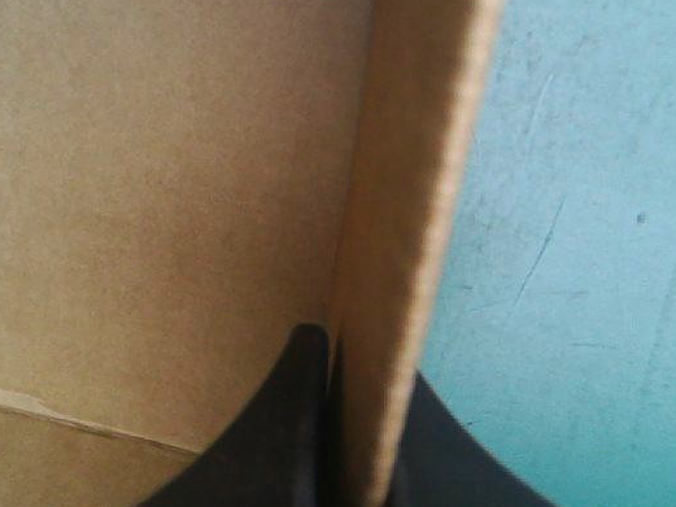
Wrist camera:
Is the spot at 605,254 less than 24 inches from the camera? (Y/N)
Y
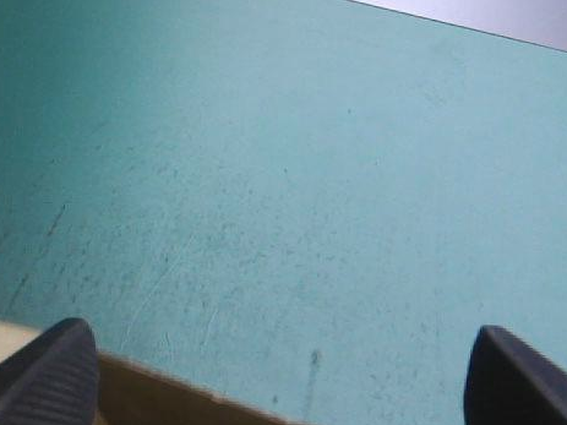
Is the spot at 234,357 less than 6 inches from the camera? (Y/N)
N
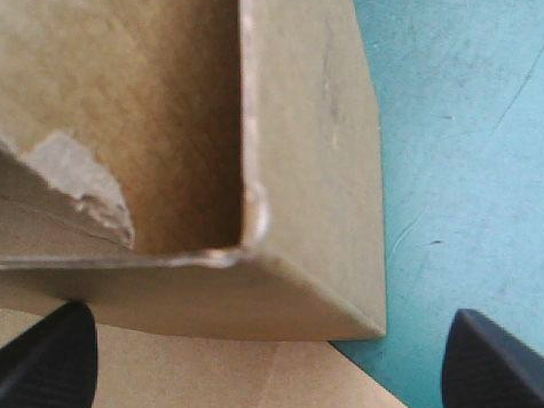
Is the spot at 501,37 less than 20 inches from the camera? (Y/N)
Y
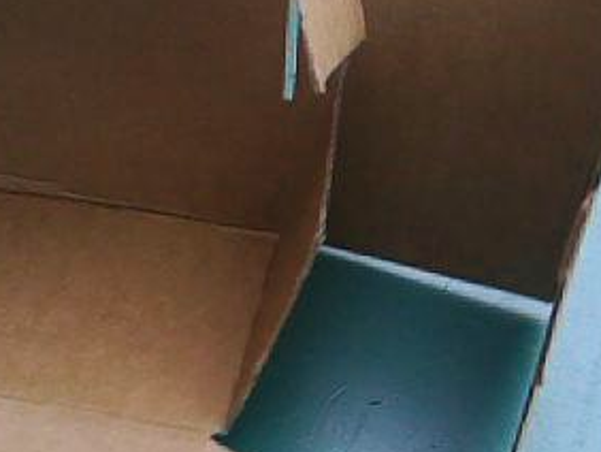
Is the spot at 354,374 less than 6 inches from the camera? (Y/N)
N
